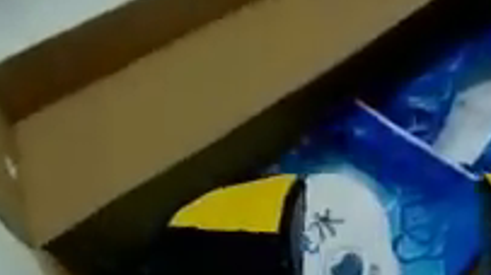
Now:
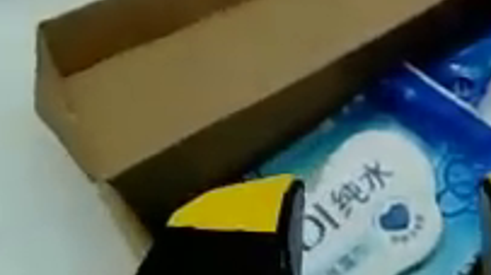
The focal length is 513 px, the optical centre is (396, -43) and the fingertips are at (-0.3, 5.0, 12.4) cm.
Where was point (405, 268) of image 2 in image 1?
out of view
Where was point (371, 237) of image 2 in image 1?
out of view
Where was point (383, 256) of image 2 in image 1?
out of view
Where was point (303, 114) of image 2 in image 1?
[247, 160]
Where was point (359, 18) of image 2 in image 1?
[311, 45]
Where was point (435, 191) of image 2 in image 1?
[390, 237]
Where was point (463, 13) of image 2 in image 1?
[417, 38]
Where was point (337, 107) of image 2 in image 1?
[283, 151]
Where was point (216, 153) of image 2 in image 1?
[155, 207]
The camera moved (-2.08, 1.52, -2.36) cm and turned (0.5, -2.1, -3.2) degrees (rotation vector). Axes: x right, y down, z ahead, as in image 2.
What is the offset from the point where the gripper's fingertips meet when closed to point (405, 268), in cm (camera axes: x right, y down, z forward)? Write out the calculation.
Match in image 1: out of view, so can't triangulate
Depth by eye ≈ 20.4 cm
Right of the camera ≈ 0.4 cm
Down from the camera ≈ 14.3 cm
From the fingertips = (right, down, depth) - fingertips = (0.4, 14.3, 20.4) - (-0.3, 5.0, 12.4) = (0.7, 9.3, 8.0) cm
Between the fingers? no
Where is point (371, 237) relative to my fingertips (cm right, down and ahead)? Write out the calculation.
Match in image 1: out of view, so can't triangulate
Depth by eye ≈ 21.2 cm
Right of the camera ≈ -1.2 cm
Down from the camera ≈ 13.0 cm
From the fingertips = (right, down, depth) - fingertips = (-1.2, 13.0, 21.2) - (-0.3, 5.0, 12.4) = (-0.9, 8.0, 8.8) cm
Between the fingers? no
